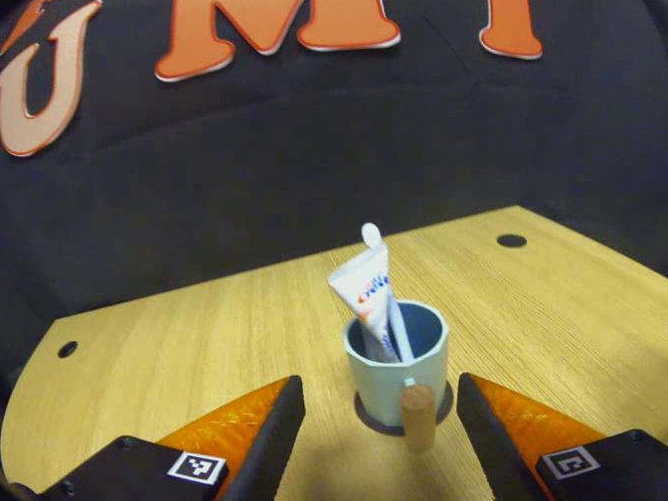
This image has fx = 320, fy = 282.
Query: Would the wooden desktop at (615, 333) be farther from the viewpoint than point (530, 240)? Return a boolean.
Result: False
Query: Guess how far point (534, 413) is from the lens. Round it.
Result: 9 cm.
Query: In this picture, how far from the camera is point (586, 189)? Round it.
Result: 49 cm.
Query: What's the spatial distance between the wooden desktop at (615, 333) and point (534, 413)? Round it.
Result: 33 cm.
Query: Give me the depth of point (219, 87). Round it.
Result: 33 cm.
Query: Could you estimate how far point (149, 159) is from the camera? Round it.
Result: 36 cm.
